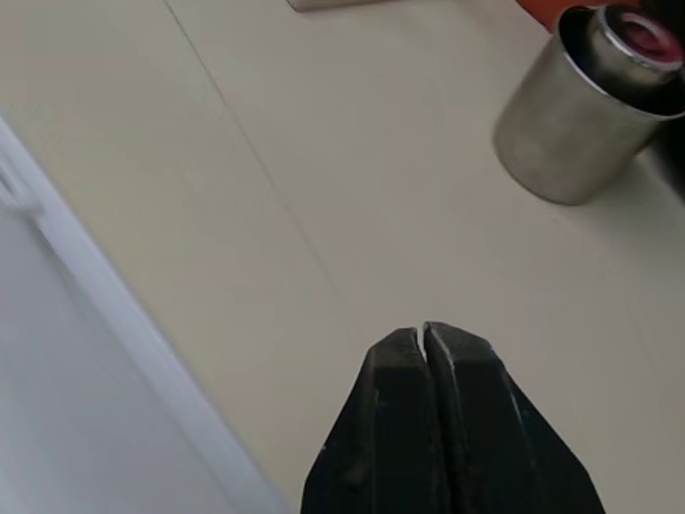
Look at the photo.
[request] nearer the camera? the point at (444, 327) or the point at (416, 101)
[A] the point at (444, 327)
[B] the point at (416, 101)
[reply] [A]
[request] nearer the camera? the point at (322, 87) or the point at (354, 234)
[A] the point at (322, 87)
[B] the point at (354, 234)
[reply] [B]
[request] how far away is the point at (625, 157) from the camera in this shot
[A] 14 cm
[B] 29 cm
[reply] [B]
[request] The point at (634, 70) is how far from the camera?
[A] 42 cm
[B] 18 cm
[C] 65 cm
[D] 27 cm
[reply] [D]
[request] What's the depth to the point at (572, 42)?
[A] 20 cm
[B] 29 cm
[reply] [B]
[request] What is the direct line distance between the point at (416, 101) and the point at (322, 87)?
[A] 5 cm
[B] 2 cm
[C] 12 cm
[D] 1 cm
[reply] [A]
